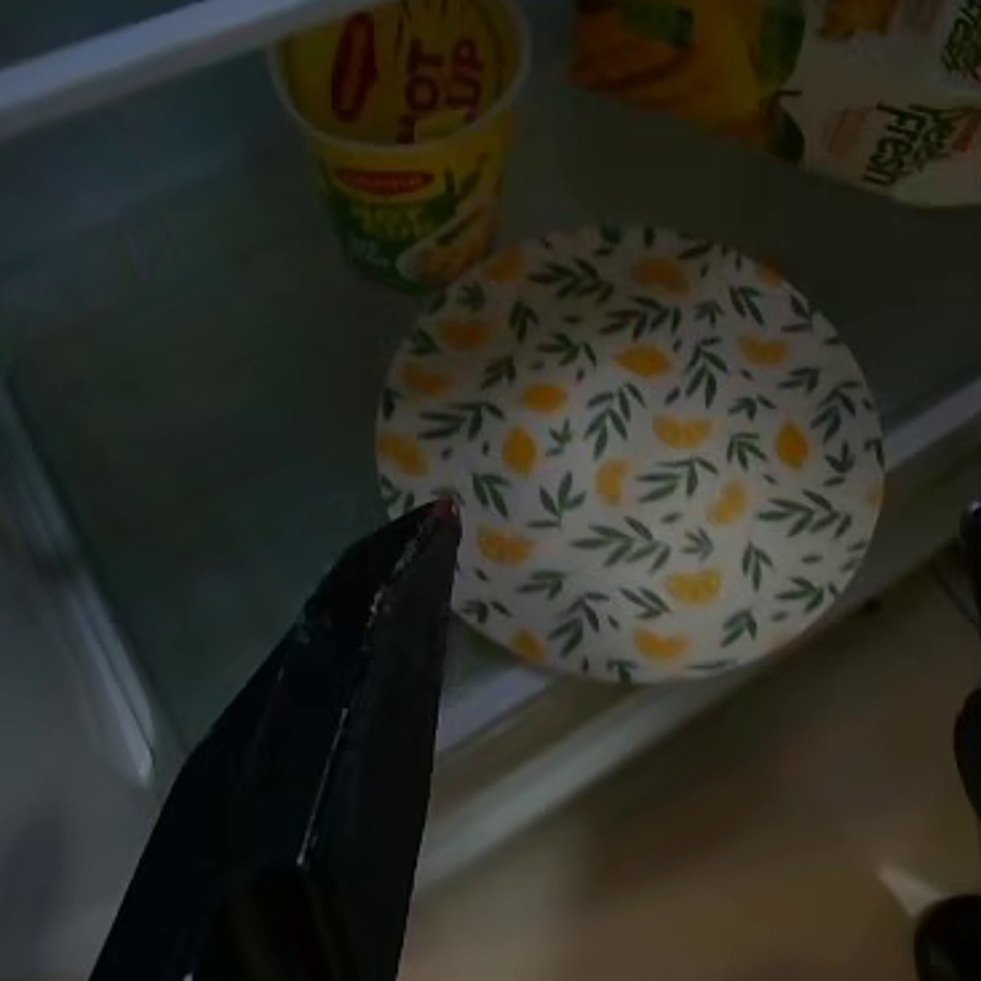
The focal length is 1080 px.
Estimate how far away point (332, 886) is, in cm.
6.8
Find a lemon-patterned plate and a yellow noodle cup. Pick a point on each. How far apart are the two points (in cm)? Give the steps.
Lemon-patterned plate: at (645, 421), depth ~ 30.2 cm
Yellow noodle cup: at (402, 89), depth ~ 27.5 cm
Difference across the image ~ 10.6 cm
Depth difference = 30.2 - 27.5 = 2.7 cm
Total distance = sqrt(difference across the image**2 + depth difference**2) = sqrt(10.6**2 + 2.7**2) = 10.9 cm
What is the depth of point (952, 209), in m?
0.350
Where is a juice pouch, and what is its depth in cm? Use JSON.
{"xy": [894, 81], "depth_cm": 30.5}
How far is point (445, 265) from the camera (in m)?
0.300
